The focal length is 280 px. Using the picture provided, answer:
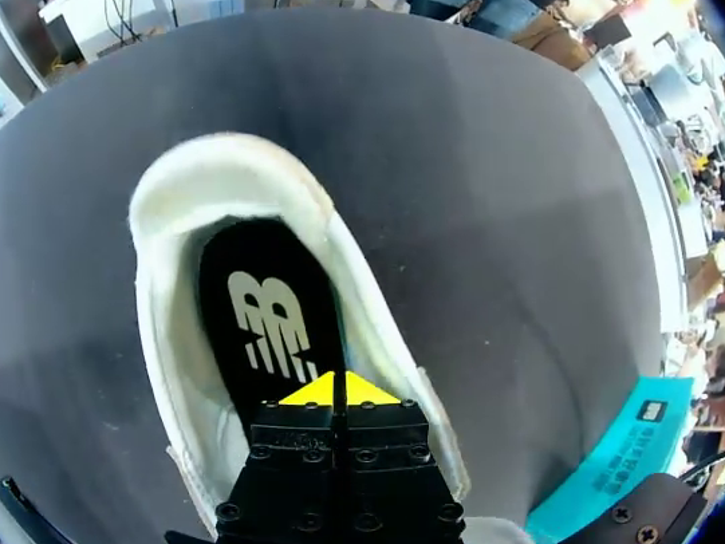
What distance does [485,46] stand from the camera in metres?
0.285

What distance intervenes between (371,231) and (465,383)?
5.26 inches

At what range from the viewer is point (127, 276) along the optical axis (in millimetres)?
136

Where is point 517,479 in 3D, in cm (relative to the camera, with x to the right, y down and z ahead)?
(16.6, 21.4, 20.2)

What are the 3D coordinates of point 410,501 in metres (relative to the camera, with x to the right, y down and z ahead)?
(0.013, 0.054, 0.050)

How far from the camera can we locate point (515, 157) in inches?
9.73

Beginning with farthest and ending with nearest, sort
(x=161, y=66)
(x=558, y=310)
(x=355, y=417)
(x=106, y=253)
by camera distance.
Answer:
(x=558, y=310) > (x=161, y=66) > (x=106, y=253) > (x=355, y=417)

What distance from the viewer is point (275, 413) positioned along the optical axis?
8.0cm

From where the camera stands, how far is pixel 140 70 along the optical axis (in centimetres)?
14.8

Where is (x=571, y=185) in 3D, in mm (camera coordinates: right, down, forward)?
(271, -107, 279)

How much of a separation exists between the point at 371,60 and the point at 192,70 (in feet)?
0.543

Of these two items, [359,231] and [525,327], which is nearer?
[359,231]

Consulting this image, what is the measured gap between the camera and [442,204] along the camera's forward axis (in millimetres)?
208

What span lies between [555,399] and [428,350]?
0.597 feet

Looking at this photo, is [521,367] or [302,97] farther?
[521,367]

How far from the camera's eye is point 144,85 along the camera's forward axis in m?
0.149

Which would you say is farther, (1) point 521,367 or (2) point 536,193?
(2) point 536,193

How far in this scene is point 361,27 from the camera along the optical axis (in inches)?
8.71

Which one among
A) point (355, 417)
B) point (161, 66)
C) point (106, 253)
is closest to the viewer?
point (355, 417)

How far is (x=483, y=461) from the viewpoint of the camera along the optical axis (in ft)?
0.629

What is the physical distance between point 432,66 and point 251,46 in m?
0.184

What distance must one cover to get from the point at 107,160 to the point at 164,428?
0.654ft

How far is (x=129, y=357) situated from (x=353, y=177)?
7.71 inches
